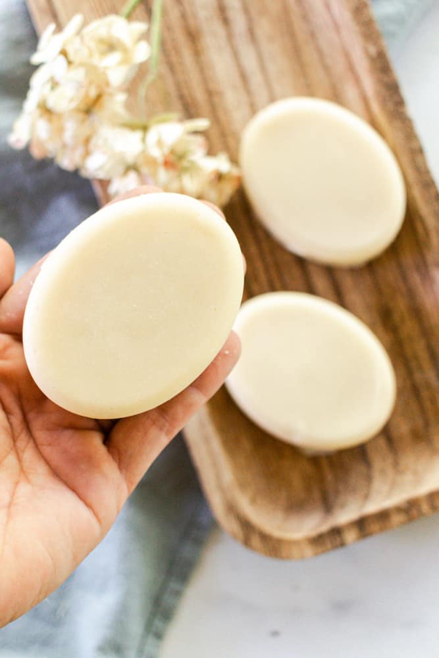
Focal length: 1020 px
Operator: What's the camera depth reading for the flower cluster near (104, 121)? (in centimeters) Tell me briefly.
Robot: The flower cluster near (104, 121) sits 44.6 cm from the camera.
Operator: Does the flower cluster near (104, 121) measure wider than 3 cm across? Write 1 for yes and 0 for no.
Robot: 1
